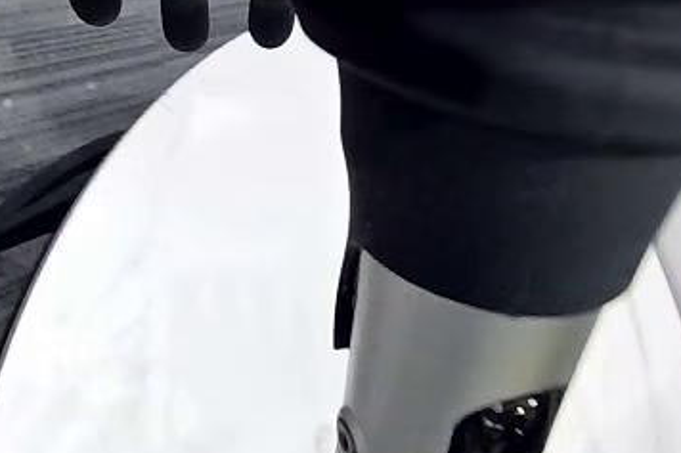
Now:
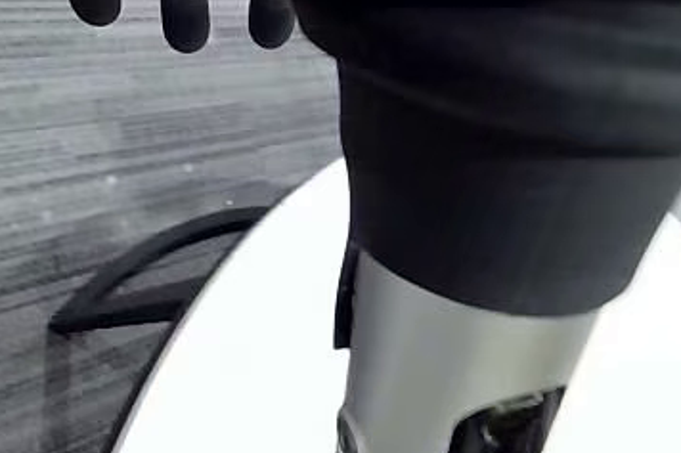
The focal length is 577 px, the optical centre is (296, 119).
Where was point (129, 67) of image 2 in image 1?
out of view
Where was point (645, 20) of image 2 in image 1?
on the gripper
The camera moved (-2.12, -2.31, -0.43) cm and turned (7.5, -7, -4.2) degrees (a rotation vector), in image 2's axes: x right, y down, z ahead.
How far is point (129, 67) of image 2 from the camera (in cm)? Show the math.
Same point in image 1: out of view, so can't triangulate
Depth ≈ 74.7 cm
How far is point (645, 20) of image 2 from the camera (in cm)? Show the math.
Same point in image 1: it moves with the camera, so can't triangulate
Depth ≈ 5.3 cm
